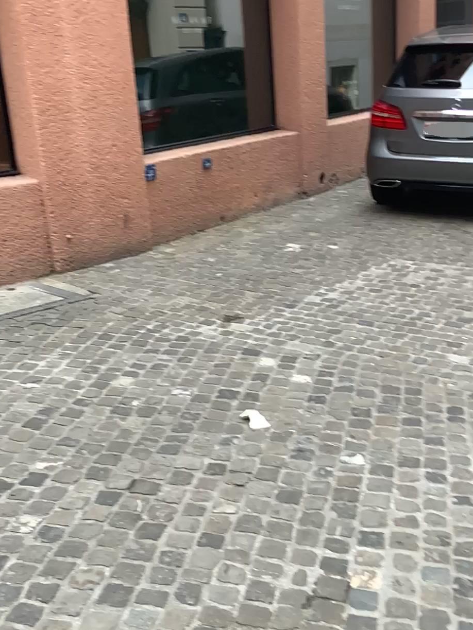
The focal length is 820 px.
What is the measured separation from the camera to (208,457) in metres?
3.15

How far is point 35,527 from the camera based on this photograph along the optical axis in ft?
8.76

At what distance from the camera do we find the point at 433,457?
317cm

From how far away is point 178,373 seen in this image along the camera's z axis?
391cm

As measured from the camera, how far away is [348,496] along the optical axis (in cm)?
290

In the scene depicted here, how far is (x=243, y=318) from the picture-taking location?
4654 mm

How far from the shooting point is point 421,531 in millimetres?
2694

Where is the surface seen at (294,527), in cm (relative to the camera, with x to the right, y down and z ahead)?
(19, 71, 271)

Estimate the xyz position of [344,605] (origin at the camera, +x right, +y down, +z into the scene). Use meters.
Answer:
(0.31, 0.84, 2.34)

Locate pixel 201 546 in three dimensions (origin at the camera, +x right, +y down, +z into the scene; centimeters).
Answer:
(-11, 74, 259)

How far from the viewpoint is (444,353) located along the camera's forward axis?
13.7ft

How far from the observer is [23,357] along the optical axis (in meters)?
4.06
